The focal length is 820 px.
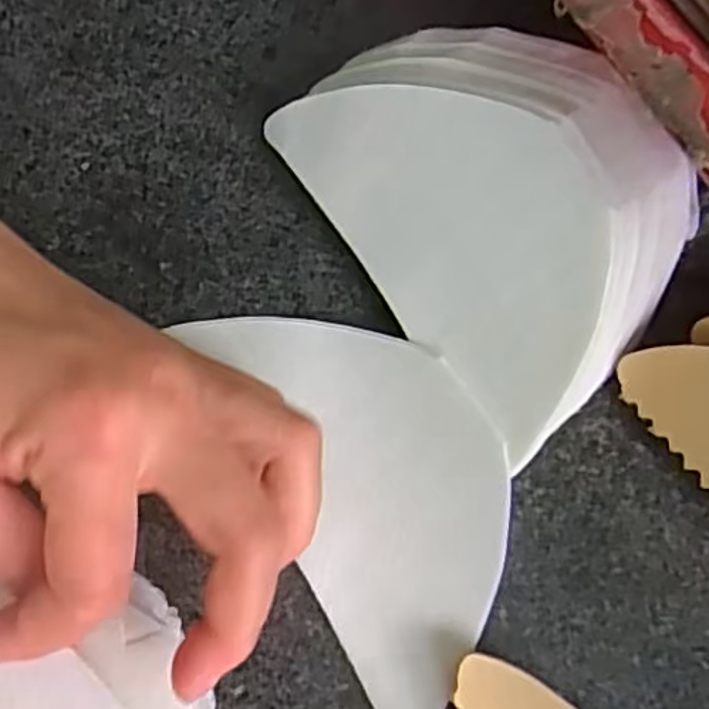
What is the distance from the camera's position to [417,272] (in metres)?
0.274

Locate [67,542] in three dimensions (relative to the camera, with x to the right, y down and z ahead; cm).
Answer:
(-6.7, 4.4, 19.0)

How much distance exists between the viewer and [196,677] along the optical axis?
0.212m

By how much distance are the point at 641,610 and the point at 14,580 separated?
18.7cm

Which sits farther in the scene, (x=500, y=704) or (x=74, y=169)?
(x=74, y=169)

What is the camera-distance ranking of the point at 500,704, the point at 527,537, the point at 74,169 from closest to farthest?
the point at 500,704, the point at 527,537, the point at 74,169

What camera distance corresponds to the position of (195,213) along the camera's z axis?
0.295 meters

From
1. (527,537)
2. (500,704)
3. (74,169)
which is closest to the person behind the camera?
(500,704)

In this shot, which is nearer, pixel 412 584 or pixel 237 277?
pixel 412 584

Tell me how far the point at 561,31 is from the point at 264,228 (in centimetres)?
13.0

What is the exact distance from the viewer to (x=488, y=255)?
0.876ft

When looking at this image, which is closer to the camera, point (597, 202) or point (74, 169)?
point (597, 202)

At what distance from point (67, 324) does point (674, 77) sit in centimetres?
18.4

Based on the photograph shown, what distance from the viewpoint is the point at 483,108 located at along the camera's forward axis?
0.884 feet

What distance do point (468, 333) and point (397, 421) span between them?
0.037 metres

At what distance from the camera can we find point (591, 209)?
0.847ft

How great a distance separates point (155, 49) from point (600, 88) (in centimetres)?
16.8

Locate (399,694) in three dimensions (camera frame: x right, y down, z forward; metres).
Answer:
(0.013, 0.101, 0.247)

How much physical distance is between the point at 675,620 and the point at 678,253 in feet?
0.404

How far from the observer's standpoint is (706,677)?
10.10 inches

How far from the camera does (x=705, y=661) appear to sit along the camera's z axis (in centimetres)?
25.8

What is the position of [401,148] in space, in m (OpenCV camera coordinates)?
(0.016, -0.070, 0.277)

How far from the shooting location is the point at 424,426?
0.865ft
